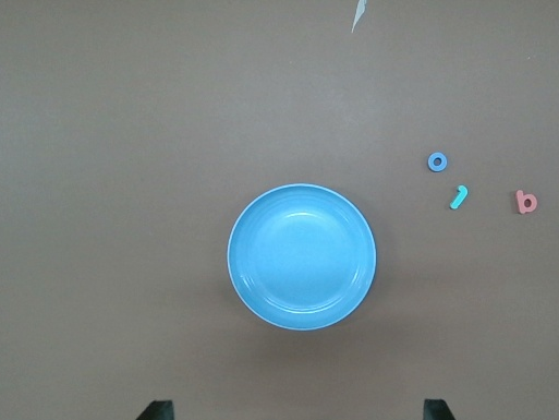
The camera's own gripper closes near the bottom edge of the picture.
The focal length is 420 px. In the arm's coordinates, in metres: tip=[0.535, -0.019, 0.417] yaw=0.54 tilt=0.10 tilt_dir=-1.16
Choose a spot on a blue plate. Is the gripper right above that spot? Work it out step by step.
Blue plate: pixel (303, 256)
Spot straight below the gripper: (323, 238)
Gap right in the picture ≈ -0.028 m
Gap up in the picture ≈ -0.025 m
Picture right, in the arm's axes = (cos(yaw), sin(yaw)) = (cos(0.54), sin(0.54)) = (0.858, 0.514)
Picture up, in the arm's axes = (-sin(yaw), cos(yaw)) = (-0.514, 0.858)
Move = gap right · picture right + gap up · picture up = -0.028 · (0.858, 0.514) + (-0.025) · (-0.514, 0.858) = (-0.011, -0.036) m
Target = tip + move = (0.535, -0.019) + (-0.011, -0.036) = (0.524, -0.055) m
Distance to move = √((-0.011)² + (-0.036)²) = 0.038 m
Lined up (within 0.02 m)? 0.038 ≥ 0.02, so no
